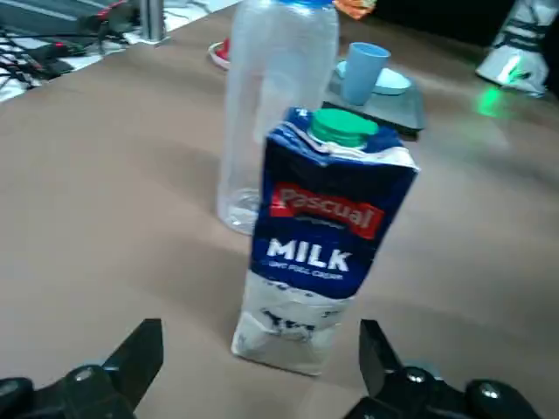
[request] Can you estimate how far the spot at x=341, y=285 is from the green cap at x=338, y=127, in m? No need to be exact.
[reply] around 0.09 m
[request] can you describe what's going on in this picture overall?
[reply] a carton of pascual milk stands tilted on a brownish tabletop, with a clear plastic bottle right behind it. further back there's a light blue cup, some cables and a green light glowing on a device. two black gripper fingers poke in from the bottom of the frame.
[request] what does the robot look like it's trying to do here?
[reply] probably reach for the milk carton
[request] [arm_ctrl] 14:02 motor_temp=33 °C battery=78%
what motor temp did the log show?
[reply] the log shows a motor temp of 33 °c.
[request] Please tell me the depth of the spot at x=271, y=120 as seen from the camera. Answer in m. No need to be exact.
[reply] around 0.30 m
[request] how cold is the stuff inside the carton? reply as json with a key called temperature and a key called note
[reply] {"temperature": null, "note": "can't tell from a photo"}
